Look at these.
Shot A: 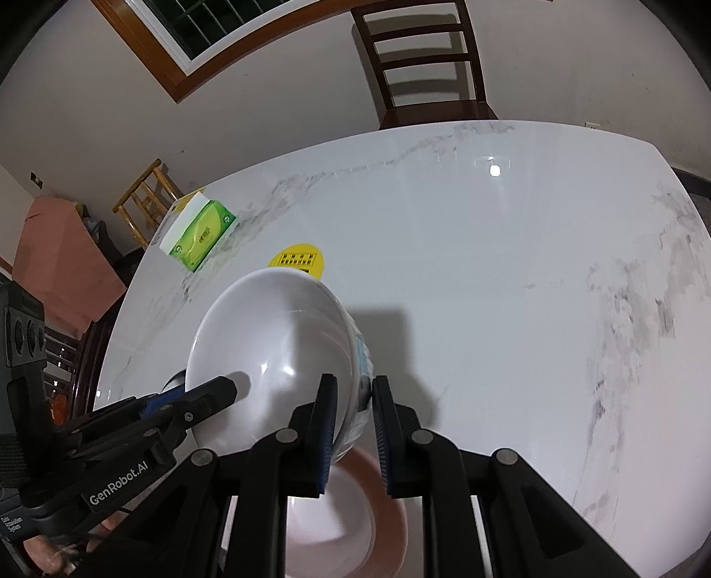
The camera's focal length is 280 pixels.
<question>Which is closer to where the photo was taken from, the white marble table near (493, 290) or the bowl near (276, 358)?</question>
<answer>The bowl.</answer>
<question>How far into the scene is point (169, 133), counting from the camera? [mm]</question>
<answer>999 millimetres.</answer>
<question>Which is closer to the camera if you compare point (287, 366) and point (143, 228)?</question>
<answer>Point (287, 366).</answer>
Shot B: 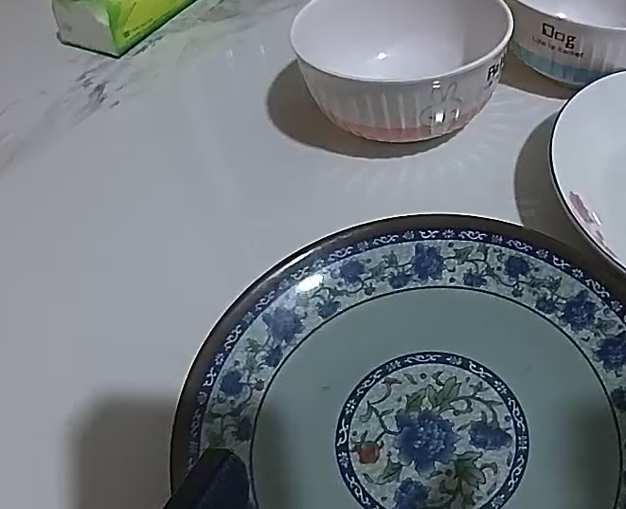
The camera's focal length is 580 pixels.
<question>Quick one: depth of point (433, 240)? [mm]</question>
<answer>246 millimetres.</answer>
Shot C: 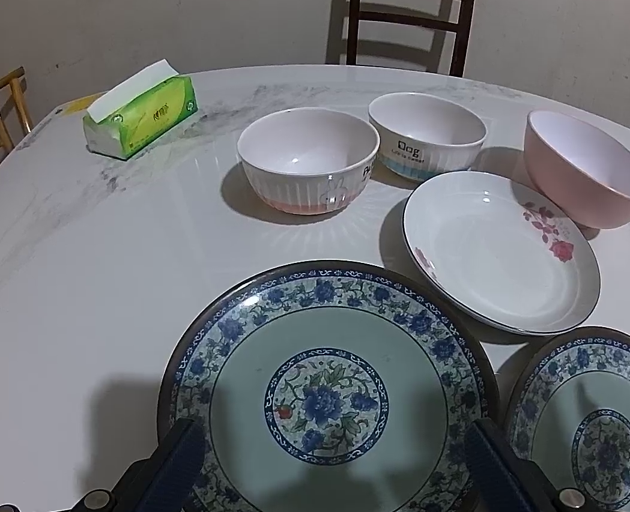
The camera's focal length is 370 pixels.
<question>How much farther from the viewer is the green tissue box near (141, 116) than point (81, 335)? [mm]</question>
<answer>152 millimetres.</answer>
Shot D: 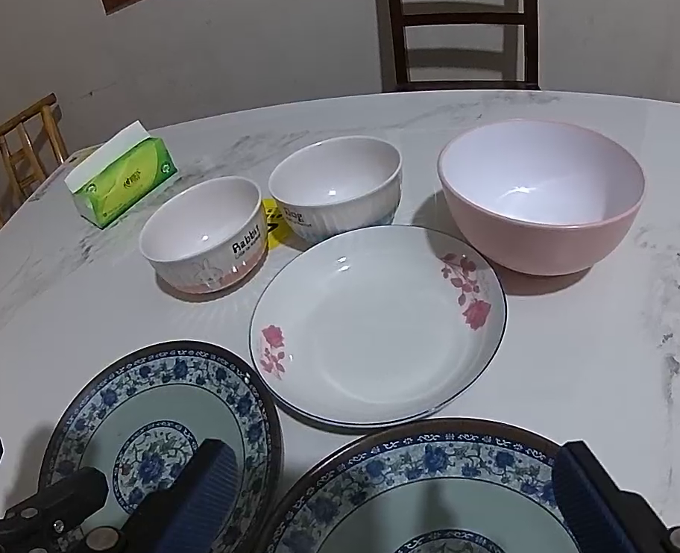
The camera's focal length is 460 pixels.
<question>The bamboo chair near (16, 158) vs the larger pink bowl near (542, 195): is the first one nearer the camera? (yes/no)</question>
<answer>No.</answer>
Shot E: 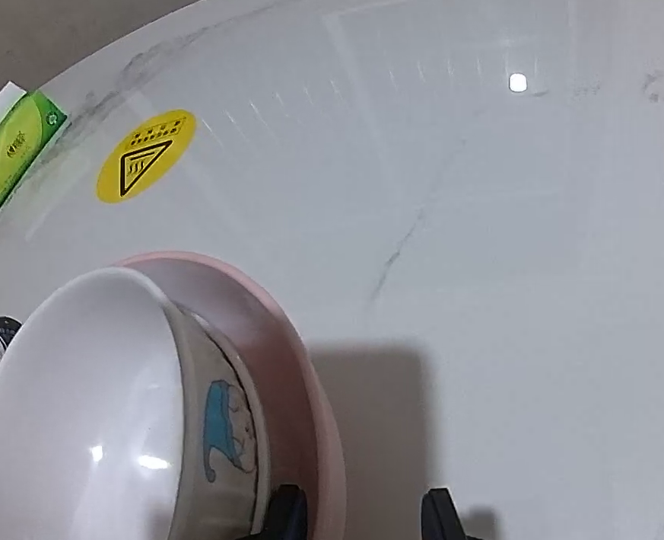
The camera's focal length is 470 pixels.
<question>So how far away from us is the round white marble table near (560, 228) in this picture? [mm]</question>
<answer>200 millimetres.</answer>
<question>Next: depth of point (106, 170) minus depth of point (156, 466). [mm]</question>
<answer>215 millimetres.</answer>
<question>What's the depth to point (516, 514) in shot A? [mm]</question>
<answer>40 millimetres.</answer>
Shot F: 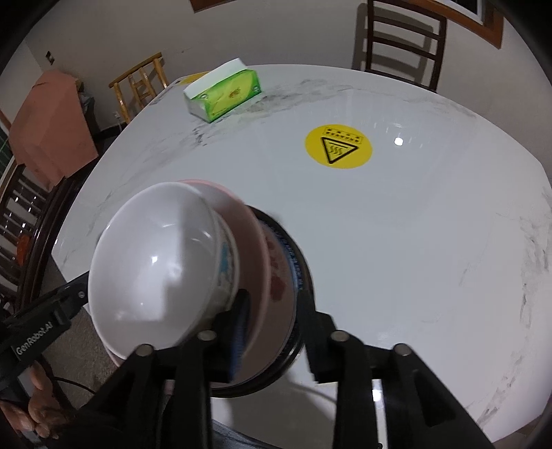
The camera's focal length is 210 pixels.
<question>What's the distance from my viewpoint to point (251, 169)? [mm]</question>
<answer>278 millimetres.</answer>
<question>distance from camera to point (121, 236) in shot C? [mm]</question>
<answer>315 millimetres.</answer>
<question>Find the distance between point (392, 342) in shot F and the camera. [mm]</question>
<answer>166 millimetres.</answer>
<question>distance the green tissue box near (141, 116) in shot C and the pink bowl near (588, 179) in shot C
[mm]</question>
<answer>469 millimetres.</answer>
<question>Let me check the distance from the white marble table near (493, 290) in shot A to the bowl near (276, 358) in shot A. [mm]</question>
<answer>213 millimetres.</answer>
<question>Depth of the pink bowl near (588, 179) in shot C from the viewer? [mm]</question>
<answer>238 millimetres.</answer>
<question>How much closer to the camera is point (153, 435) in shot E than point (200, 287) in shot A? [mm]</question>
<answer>283 millimetres.</answer>
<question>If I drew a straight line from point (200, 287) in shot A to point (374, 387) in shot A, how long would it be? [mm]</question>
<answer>430 millimetres.</answer>
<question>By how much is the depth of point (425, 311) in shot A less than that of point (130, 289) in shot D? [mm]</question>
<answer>158 millimetres.</answer>
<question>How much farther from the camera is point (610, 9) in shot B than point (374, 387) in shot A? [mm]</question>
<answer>223 millimetres.</answer>
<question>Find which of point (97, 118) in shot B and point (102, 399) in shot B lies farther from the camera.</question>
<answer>Point (97, 118) in shot B.</answer>
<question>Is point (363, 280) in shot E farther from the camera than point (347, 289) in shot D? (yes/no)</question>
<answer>No.</answer>
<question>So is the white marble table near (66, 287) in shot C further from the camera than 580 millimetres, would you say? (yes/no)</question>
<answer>No.</answer>
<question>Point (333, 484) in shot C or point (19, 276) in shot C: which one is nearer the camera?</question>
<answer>Point (333, 484) in shot C.</answer>
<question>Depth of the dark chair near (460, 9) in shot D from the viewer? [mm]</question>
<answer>1000 millimetres.</answer>
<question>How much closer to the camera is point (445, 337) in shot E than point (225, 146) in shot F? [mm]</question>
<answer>118 millimetres.</answer>
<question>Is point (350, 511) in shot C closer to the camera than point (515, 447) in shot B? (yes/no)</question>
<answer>Yes.</answer>
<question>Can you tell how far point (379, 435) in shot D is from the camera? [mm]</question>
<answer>238 millimetres.</answer>
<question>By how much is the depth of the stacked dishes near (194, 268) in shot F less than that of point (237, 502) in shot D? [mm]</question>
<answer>86 millimetres.</answer>
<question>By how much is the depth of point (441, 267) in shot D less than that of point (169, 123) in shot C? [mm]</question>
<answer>107 millimetres.</answer>
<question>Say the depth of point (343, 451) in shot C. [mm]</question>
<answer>183 millimetres.</answer>
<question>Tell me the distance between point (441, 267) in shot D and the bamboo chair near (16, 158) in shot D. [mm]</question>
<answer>1612 millimetres.</answer>
